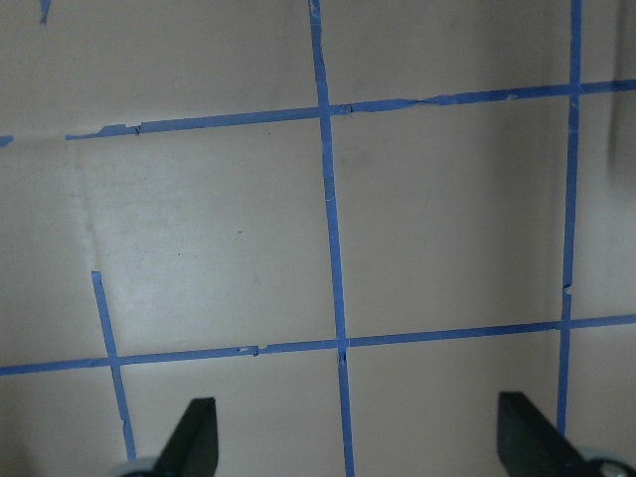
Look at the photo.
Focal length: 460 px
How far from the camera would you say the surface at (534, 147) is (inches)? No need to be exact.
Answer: 18 inches
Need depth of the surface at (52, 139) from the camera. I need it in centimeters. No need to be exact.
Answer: 44 centimeters
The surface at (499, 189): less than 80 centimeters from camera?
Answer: Yes
